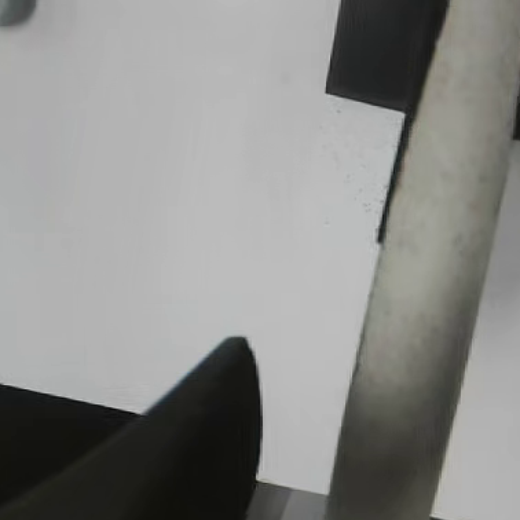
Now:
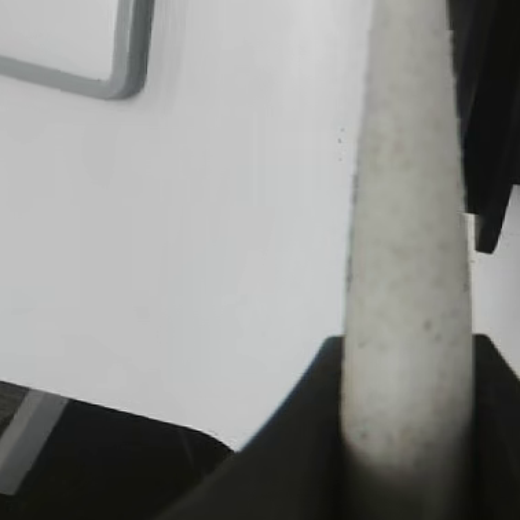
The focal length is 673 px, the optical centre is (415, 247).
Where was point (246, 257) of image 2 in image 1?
[176, 221]
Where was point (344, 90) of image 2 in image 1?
[285, 15]
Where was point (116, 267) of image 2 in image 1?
[18, 232]
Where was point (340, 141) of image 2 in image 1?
[282, 80]
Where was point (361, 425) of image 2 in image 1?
moved
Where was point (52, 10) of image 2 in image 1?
out of view
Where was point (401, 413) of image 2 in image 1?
moved
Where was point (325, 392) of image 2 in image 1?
on the gripper
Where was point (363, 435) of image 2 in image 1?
moved
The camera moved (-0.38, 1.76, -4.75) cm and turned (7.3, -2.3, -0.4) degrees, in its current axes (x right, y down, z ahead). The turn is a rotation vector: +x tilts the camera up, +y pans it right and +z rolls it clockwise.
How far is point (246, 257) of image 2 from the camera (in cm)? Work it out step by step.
In image 1: (176, 221)
Lens distortion: small
Corrected for the turn = (176, 221) rotated by (-7.3, 2.3, 0.4) degrees = (205, 305)
Parallax in y = 305 − 257 = 48 px
Pixels from centre = 305 − 247 = 58 px
Depth = (focal length × move down − pixels from centre × move ahead) ÷ parallax = (673 × 1.76 − 58 × (-4.75)) ÷ 48 = (1184.48 − (-275.5)) ÷ 48 = 1459.98 ÷ 48 = 30.4 cm
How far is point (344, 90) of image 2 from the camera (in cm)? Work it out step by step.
In image 1: (285, 15)
Lens distortion: small
Corrected for the turn = (285, 15) rotated by (-7.3, 2.3, 0.4) degrees = (318, 108)
Parallax in x = 318 − 344 = -26 px
Pixels from centre = 318 − 415 = -97 px
Depth = (focal length × move right − pixels from centre × move ahead) ÷ parallax = (673 × (-0.38) − (-97) × (-4.75)) ÷ (-26) = (-255.74 − 460.75) ÷ (-26) = -716.49 ÷ (-26) = 27.6 cm
